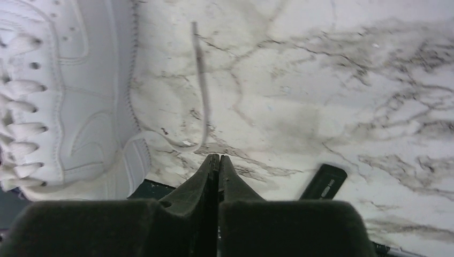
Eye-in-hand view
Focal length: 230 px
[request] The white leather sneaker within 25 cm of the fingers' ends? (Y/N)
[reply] Y
